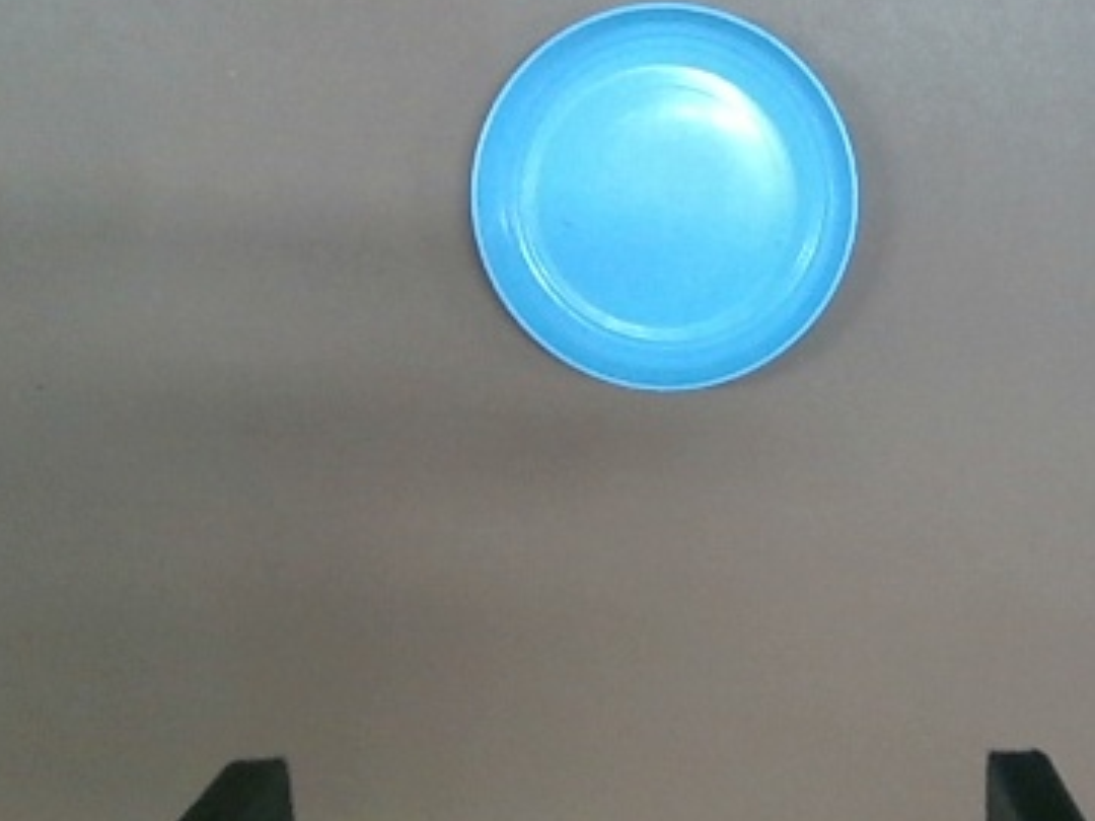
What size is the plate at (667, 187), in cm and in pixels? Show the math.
Real size ≈ 19.5 cm
Edges: (472, 196), (856, 196)
Size in the image = 856 - 472 = 384 px
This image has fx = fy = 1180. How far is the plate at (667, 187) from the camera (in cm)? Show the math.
Depth = focal length · real size / size in the image = 1180 · 19.5 / 384 = 59.9 cm
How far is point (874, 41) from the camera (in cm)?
59.7
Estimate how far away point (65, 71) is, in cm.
61.3
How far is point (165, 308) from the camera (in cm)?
63.7
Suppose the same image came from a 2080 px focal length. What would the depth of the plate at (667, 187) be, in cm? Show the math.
Depth = focal length · real size / size in the image = 2080 · 19.5 / 384 = 105.6 cm
